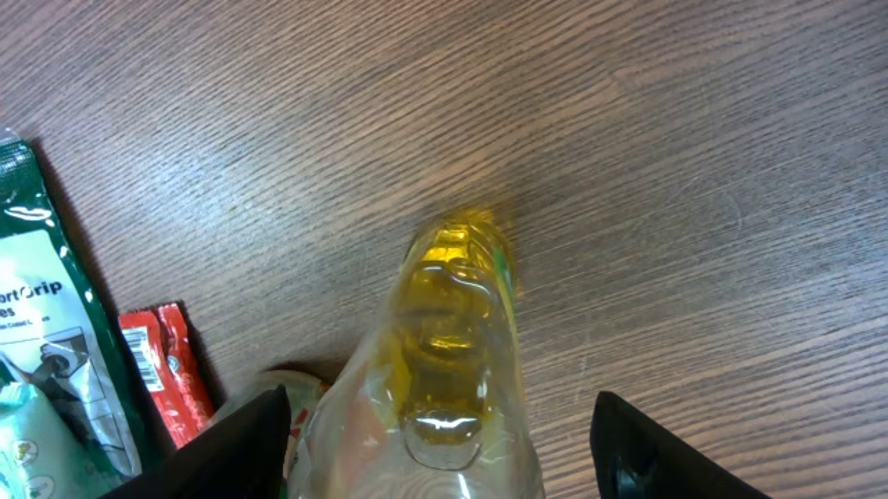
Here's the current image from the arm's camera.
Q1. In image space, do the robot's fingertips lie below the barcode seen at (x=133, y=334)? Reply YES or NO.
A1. YES.

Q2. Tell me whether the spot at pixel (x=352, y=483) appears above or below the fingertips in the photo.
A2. In the photo, the spot at pixel (x=352, y=483) is below the fingertips.

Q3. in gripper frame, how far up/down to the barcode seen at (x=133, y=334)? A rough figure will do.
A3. Shift 2 inches down.

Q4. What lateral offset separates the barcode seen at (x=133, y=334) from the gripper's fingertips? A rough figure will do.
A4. From here, 6 inches left.

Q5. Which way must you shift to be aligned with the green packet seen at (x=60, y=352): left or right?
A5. Left.

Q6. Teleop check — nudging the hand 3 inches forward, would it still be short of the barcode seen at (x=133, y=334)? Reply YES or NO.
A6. YES.

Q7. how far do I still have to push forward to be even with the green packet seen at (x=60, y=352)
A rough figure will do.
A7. 4 inches in the pointing direction.

